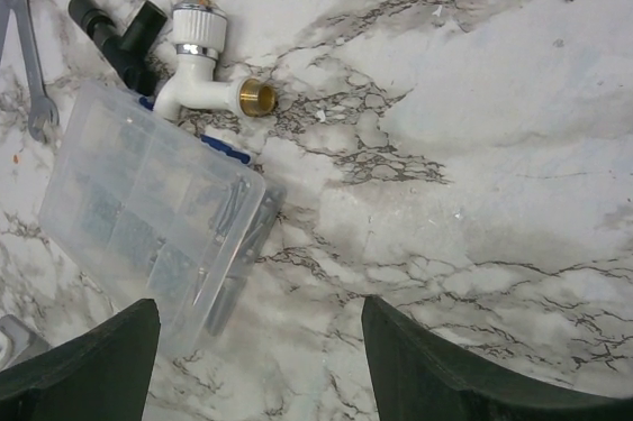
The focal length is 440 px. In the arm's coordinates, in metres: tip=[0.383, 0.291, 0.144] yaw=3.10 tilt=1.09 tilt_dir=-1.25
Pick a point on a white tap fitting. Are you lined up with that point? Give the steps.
White tap fitting: at (202, 73)
Spot straight below the gripper: (390, 301)
Error right in the image ~ -0.123 m
Error up in the image ~ 0.162 m
Image right, in the arm's axes = (cos(yaw), sin(yaw)) = (cos(3.10), sin(3.10)) = (-0.999, 0.042)
Image up, in the arm's axes = (-sin(yaw), cos(yaw)) = (-0.042, -0.999)
Move = error right * image right + error up * image up = -0.123 * (-0.999, 0.042) + 0.162 * (-0.042, -0.999) = (0.116, -0.167) m
Goal = tip + move = (0.383, 0.291) + (0.116, -0.167) = (0.499, 0.124) m
Length of the move = sqrt(0.116**2 + (-0.167)**2) = 0.203 m
Lined up (within 0.02 m)? 0.203 >= 0.02, so no
